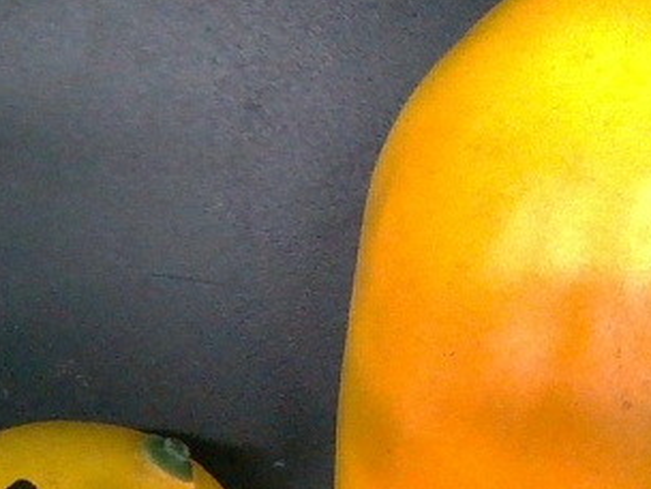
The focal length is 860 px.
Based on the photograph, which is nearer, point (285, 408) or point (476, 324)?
point (476, 324)

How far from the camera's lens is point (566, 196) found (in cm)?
10.3

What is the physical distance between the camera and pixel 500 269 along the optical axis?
0.103 m

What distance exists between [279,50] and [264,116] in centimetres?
1.2

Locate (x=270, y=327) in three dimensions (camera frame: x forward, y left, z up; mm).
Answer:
(157, 10, -15)

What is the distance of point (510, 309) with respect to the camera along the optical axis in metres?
0.102

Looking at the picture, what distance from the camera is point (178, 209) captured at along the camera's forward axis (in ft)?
0.523

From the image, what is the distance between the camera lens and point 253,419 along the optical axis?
0.157 meters

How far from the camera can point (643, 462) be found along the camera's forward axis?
97 millimetres

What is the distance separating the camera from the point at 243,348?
158 mm

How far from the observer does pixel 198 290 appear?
6.25 inches

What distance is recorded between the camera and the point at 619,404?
0.098 meters

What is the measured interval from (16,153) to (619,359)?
0.116m

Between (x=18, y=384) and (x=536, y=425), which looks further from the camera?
(x=18, y=384)

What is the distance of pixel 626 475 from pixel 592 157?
3.8 cm

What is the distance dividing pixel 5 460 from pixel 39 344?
4.1 cm

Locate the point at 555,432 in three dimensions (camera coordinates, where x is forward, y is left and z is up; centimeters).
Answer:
(9.9, -2.7, -2.2)

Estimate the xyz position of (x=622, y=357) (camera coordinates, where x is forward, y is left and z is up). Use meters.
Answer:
(0.099, -0.035, -0.013)

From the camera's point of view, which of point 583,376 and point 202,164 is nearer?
point 583,376
